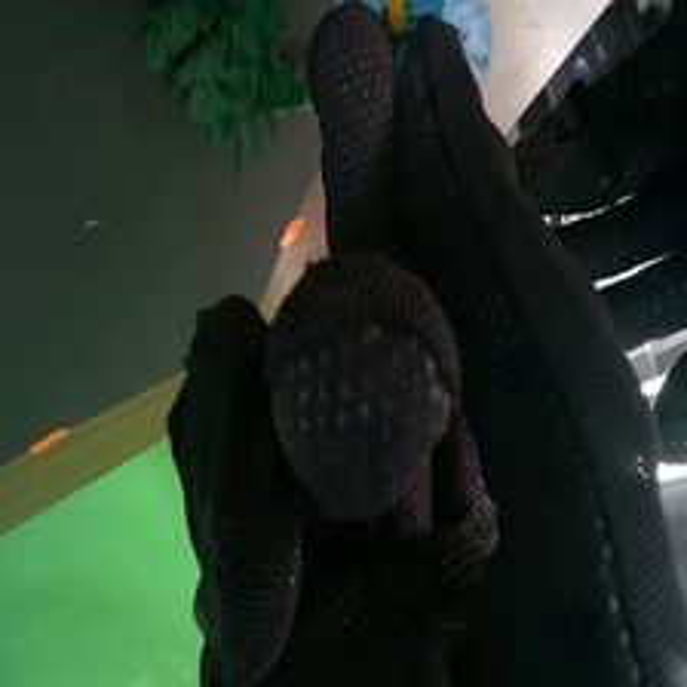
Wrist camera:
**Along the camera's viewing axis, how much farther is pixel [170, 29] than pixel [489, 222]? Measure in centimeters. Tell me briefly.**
Looks like 4.1cm.

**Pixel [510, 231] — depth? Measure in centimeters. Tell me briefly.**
I'd estimate 6.4cm.

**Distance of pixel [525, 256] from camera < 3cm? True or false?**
false

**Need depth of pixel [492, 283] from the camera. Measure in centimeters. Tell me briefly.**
I'd estimate 6.4cm.

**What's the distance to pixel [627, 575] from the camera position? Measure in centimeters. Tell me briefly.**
Close to 5.3cm.

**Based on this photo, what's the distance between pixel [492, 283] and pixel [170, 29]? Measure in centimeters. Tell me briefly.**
Roughly 10.3cm.

